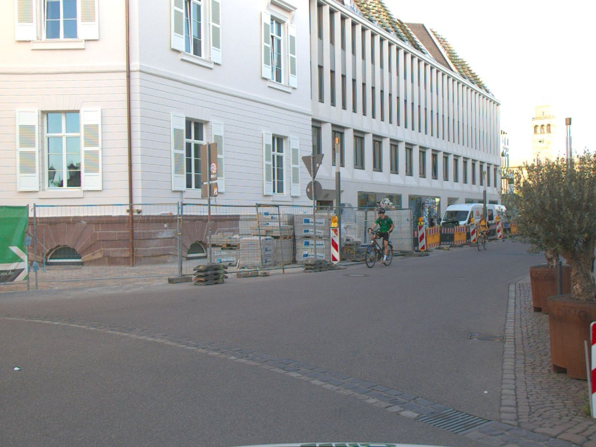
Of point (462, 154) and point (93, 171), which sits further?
point (462, 154)

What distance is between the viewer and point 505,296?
41.0 ft

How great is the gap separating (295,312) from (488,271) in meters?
9.07

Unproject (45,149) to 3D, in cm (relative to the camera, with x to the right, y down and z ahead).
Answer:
(-897, -251, 2164)

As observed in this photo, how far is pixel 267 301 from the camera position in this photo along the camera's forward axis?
454 inches

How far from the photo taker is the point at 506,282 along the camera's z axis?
15013 millimetres

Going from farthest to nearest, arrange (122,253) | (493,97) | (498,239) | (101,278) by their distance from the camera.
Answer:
(493,97) > (498,239) > (122,253) > (101,278)

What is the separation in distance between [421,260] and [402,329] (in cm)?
1264

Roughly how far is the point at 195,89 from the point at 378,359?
59.6 feet

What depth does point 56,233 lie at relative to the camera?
21.5 metres

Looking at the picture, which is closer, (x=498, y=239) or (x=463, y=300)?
(x=463, y=300)

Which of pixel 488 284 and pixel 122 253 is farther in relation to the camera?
pixel 122 253

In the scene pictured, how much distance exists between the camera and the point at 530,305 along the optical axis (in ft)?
36.8

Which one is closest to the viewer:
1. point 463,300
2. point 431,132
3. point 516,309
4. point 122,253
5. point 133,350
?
point 133,350

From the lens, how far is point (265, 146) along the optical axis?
27012 millimetres

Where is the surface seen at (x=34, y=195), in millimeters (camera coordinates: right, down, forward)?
(-9272, -929, 21438)

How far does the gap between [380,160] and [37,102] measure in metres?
23.1

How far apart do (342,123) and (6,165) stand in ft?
60.5

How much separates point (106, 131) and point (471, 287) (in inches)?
542

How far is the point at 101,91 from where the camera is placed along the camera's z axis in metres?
21.3

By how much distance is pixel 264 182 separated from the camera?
27127 millimetres

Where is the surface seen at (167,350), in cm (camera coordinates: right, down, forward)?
(-158, 147, 736)

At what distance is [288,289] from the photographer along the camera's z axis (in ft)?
42.8
